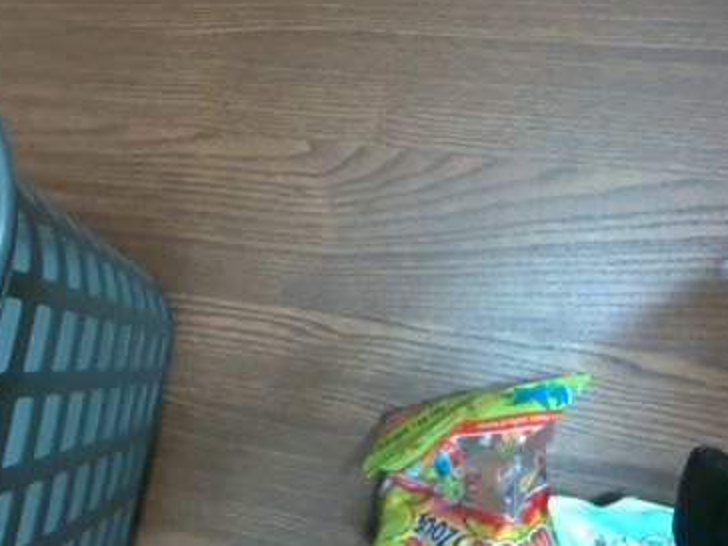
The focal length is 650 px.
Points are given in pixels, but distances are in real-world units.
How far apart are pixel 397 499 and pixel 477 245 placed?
0.175m

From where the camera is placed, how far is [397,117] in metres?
0.473

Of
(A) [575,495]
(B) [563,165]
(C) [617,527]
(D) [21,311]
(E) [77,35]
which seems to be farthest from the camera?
(E) [77,35]

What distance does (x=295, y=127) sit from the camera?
47.9 centimetres

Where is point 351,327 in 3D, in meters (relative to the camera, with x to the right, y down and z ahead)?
(-0.010, 0.037, 0.454)

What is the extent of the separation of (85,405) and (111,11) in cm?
35.1

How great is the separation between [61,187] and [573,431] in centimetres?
41.2

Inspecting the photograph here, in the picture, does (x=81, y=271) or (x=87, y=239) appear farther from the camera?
(x=87, y=239)

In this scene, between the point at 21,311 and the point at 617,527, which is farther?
the point at 617,527

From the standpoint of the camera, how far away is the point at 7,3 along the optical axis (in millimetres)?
520

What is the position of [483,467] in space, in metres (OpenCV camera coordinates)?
(0.069, 0.114, 0.389)

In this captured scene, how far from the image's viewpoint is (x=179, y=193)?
1.576 feet

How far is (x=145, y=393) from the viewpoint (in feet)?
1.324

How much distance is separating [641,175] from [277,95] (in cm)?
26.5

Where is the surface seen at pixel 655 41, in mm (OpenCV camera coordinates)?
(204, -164, 463)

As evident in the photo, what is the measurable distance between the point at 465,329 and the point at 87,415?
9.71 inches

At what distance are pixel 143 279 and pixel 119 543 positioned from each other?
16.6 centimetres

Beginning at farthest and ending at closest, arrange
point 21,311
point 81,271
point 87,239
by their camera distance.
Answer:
point 87,239, point 81,271, point 21,311

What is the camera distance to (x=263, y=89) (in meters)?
0.486

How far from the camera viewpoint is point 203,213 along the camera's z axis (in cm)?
47.6

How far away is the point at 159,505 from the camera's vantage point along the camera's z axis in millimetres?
449

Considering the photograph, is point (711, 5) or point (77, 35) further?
point (77, 35)

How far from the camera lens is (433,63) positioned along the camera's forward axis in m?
0.476
